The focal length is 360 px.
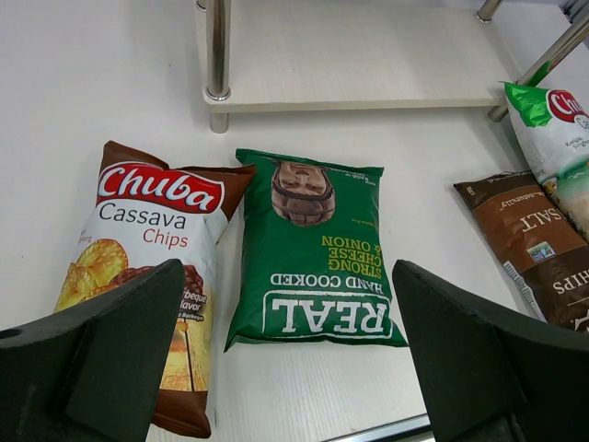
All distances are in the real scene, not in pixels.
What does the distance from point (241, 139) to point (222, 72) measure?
0.354 feet

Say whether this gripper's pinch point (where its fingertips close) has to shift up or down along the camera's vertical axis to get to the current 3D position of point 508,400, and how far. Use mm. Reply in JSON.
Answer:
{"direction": "down", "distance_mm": 17}

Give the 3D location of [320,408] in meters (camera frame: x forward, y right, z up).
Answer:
(0.372, 0.026, -0.192)

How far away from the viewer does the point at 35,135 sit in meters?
0.44

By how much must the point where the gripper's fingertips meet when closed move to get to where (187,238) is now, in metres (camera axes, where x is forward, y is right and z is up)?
(0.187, -0.100, 0.006)

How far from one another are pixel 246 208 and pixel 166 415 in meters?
0.22

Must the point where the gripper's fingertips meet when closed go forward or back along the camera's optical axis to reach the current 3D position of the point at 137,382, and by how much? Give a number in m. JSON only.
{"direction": "back", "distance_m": 0.045}

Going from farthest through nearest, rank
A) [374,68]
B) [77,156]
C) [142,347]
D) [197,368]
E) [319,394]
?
[374,68] > [77,156] > [319,394] > [197,368] > [142,347]

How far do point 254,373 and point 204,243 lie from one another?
0.483 feet

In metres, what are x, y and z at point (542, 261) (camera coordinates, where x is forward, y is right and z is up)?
(0.429, 0.298, -0.045)

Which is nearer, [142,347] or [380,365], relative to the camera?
[142,347]

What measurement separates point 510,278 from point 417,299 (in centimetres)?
43.1

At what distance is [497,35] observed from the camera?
595 millimetres

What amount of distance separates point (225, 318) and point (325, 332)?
0.11 metres

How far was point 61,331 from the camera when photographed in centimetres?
7.5

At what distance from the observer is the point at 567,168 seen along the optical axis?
469 millimetres

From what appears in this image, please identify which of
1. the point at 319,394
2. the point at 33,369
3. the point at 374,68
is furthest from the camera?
the point at 374,68

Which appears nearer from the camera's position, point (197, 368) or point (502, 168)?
point (197, 368)

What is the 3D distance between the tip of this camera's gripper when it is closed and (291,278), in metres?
0.21

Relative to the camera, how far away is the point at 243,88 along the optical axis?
0.45 meters

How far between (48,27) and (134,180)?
0.35 metres

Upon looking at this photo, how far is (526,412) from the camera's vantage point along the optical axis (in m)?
0.07

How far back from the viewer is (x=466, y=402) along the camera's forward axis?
90 mm

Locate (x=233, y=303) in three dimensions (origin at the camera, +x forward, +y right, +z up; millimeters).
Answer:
(401, -70, -88)

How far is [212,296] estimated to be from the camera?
1.161 ft

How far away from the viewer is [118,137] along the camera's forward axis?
463mm

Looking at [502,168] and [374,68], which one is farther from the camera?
[502,168]
